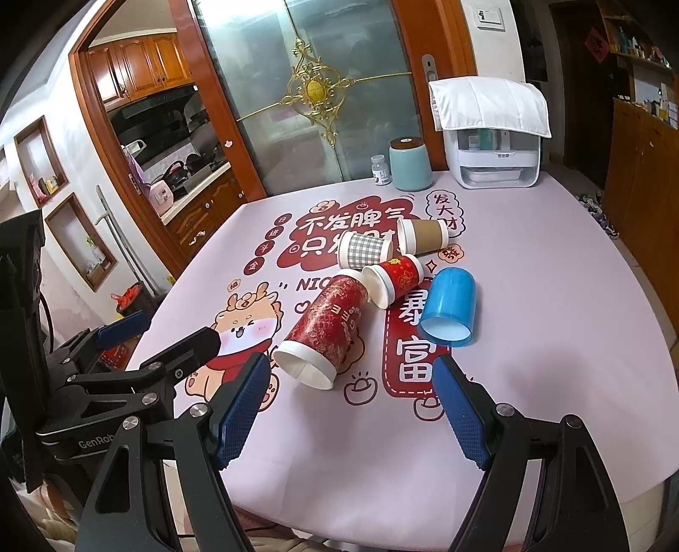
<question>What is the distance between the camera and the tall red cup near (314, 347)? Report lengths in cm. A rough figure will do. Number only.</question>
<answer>30</answer>
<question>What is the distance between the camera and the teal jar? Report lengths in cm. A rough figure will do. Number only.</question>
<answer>60</answer>
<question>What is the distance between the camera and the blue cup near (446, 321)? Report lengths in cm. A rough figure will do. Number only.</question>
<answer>33</answer>
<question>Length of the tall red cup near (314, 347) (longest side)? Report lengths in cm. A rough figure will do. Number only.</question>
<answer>18</answer>
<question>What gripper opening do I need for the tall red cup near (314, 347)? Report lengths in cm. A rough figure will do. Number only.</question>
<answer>7</answer>
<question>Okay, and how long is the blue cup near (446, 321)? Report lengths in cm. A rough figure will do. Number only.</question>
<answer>11</answer>
